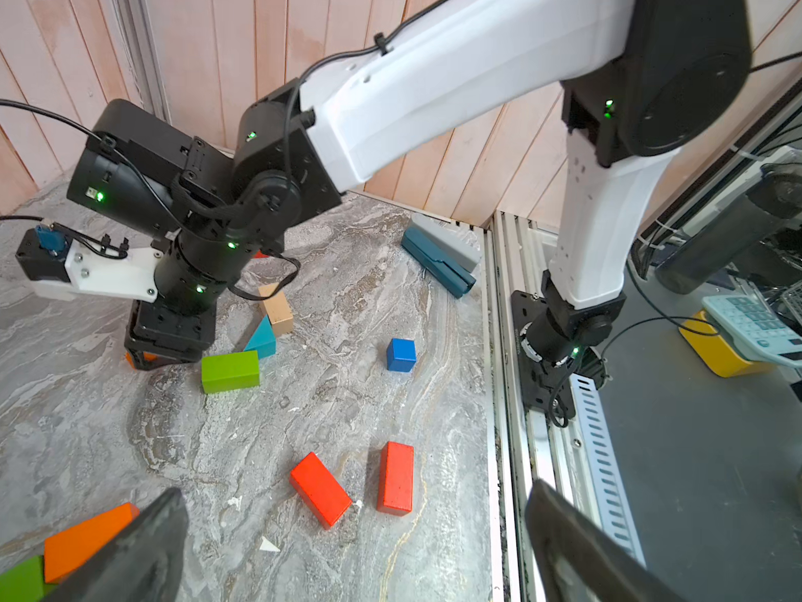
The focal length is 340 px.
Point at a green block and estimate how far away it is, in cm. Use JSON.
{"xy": [230, 370], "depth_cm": 37.4}
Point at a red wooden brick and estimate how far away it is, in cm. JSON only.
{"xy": [322, 492], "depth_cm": 32.5}
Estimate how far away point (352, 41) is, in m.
0.564
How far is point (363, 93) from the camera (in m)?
0.201
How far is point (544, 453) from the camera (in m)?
0.423
